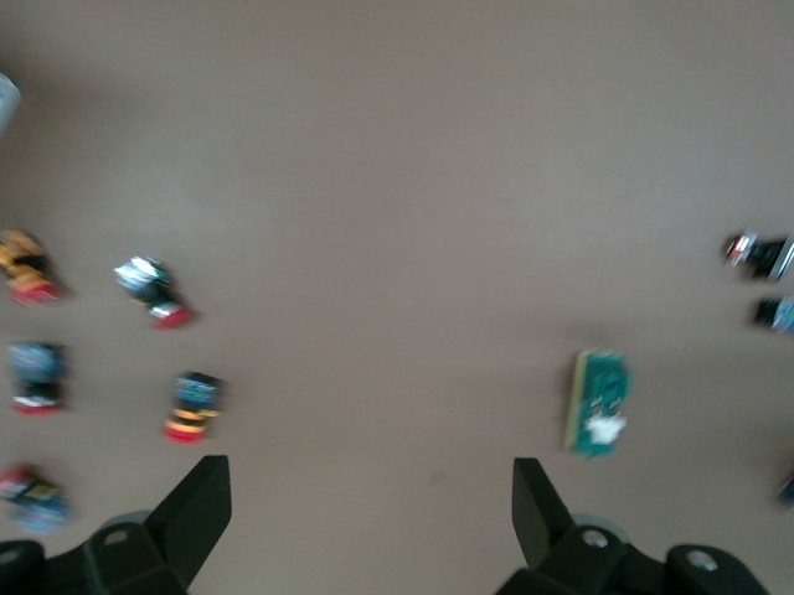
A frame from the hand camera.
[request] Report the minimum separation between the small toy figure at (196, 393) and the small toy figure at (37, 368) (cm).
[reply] 12.5
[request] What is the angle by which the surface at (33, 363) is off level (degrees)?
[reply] 8
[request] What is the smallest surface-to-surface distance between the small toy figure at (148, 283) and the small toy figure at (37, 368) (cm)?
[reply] 10.8
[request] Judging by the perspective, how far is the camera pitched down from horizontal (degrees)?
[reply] 84
